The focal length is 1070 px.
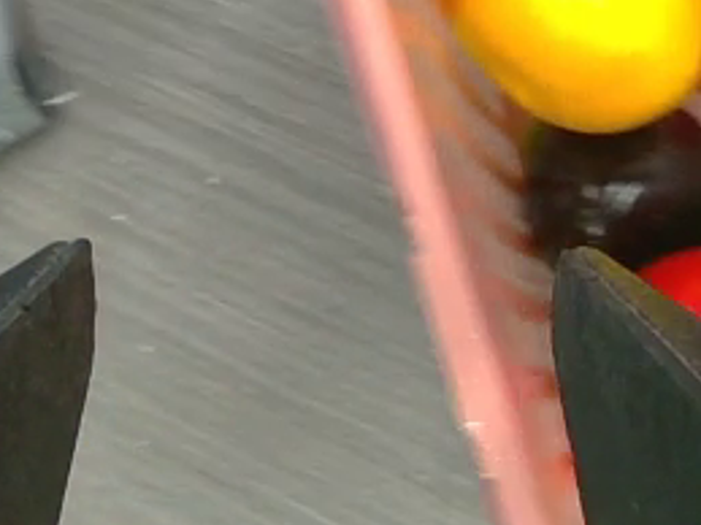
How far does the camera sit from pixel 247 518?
1.316 feet

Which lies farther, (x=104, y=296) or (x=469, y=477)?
(x=104, y=296)

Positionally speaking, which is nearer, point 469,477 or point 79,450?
point 469,477

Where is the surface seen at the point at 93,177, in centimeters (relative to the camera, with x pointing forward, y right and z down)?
(43.4, -10.5, -3.5)

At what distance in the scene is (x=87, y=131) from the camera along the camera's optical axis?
1.434 ft

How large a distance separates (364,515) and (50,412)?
0.27m

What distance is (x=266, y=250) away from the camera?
0.41 m

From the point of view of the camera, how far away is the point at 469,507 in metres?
0.38

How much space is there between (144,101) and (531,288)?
20.0 centimetres

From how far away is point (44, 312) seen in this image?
0.13 meters

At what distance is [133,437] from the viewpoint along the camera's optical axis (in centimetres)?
41.6

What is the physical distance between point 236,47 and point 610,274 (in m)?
0.32

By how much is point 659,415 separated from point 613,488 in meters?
0.02

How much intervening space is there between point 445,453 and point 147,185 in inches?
6.17

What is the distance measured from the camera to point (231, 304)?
413mm

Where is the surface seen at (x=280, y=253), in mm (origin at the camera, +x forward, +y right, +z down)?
(410, -27, -4)

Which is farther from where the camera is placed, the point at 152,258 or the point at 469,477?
the point at 152,258

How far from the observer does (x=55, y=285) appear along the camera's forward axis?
132mm

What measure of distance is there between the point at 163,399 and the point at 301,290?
6.8cm

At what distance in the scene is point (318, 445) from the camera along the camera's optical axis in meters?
0.40

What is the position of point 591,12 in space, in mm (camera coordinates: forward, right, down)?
(266, 61, -64)
